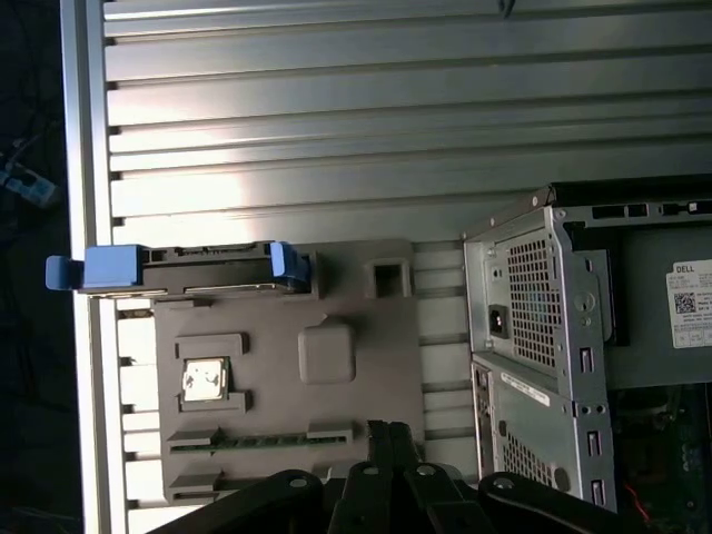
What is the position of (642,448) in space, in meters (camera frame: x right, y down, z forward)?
(0.232, 0.143, 0.352)

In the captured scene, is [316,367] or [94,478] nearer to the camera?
[316,367]

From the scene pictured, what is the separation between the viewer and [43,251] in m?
1.19

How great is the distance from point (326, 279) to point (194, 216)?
12.7 cm

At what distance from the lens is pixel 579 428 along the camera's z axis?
199mm

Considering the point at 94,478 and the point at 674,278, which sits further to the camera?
the point at 94,478

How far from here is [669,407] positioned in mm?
346

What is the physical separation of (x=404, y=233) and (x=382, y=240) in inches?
0.83

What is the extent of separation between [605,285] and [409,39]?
28.5cm

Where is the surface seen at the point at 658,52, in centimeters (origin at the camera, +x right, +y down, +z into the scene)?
(26.8, -19.5, 38.6)

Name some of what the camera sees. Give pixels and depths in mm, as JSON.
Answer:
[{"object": "open computer case", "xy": [557, 324], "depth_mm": 211}, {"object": "grey fixture plate", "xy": [288, 333], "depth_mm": 366}, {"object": "disk", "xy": [194, 268], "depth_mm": 219}]

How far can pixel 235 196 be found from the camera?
0.38 metres

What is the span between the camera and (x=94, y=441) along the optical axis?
1.203ft

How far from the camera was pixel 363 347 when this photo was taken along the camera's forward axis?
1.204ft

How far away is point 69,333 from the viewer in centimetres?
118.1

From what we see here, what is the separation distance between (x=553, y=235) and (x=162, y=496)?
1.201 ft

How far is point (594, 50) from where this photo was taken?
0.39 m
